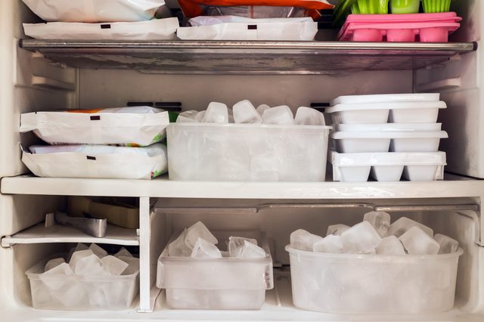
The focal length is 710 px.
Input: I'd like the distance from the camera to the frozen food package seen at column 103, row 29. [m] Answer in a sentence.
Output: The frozen food package seen at column 103, row 29 sits about 1.048 metres away.
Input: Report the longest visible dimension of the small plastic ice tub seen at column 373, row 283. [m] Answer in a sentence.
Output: It comes to about 0.233 metres.
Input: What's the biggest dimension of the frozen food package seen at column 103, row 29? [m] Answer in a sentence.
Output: It comes to about 0.227 metres.
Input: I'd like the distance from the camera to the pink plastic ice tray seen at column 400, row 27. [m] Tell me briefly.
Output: Looks like 1.064 metres.
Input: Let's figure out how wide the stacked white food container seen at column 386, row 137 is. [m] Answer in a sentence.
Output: It measures about 0.171 metres.
